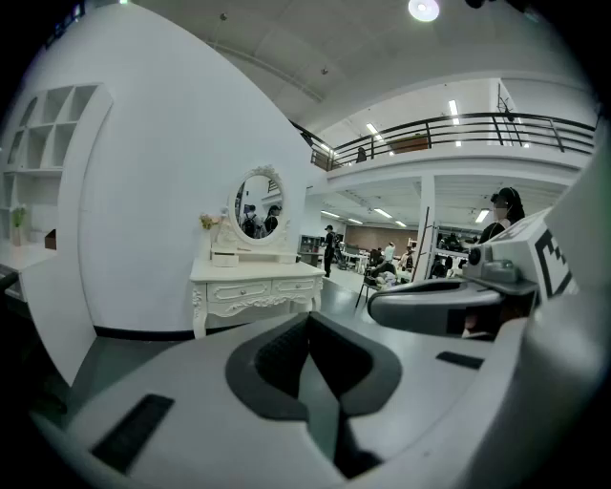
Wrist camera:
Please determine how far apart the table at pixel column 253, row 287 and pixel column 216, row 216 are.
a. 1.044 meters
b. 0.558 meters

b.

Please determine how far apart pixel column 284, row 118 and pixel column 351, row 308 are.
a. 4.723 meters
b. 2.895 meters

b.

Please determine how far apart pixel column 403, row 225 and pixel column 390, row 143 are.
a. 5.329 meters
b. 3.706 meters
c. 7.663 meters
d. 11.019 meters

b.

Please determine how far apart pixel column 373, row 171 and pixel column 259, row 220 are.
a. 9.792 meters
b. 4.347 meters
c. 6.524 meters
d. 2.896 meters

d.

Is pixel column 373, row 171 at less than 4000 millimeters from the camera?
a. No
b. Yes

b.

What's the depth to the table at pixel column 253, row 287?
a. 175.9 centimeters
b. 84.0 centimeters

b.

